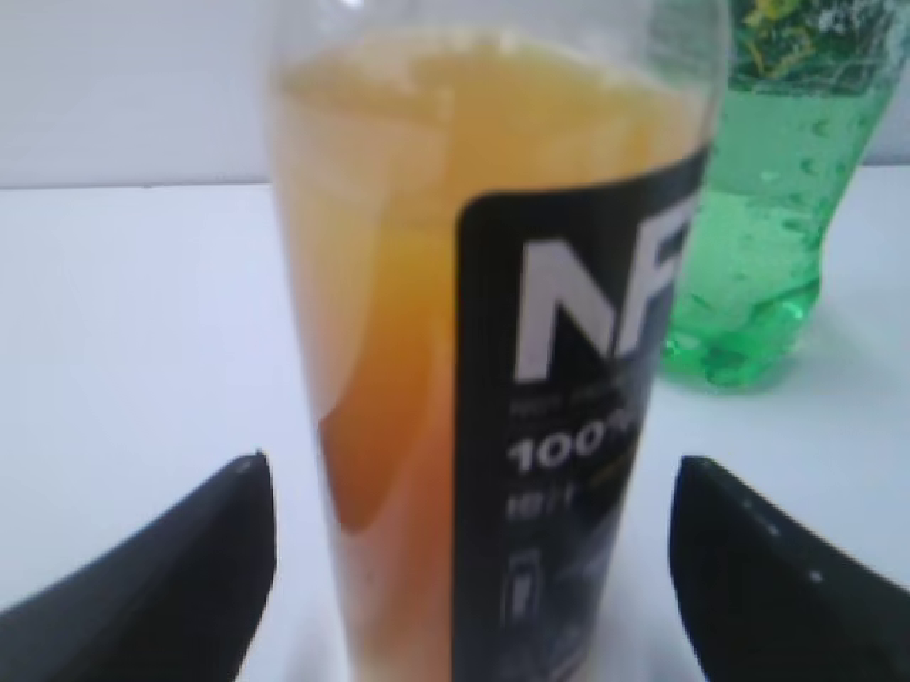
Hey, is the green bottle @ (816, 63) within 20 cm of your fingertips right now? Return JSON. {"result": true}
